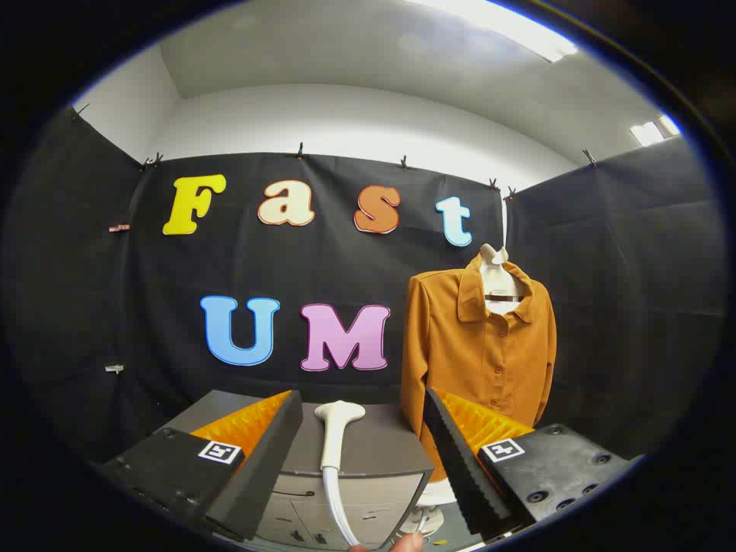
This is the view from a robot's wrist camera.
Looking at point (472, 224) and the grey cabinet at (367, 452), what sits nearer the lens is the grey cabinet at (367, 452).
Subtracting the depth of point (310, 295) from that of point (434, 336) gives -488 mm.
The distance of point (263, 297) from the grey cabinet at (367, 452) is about 750 mm.
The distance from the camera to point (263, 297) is 919 mm.
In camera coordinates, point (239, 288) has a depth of 897 mm.
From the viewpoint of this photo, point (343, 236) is 1032 mm away.
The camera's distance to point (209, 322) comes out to 844 mm.
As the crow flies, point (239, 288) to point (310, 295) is 291 mm.
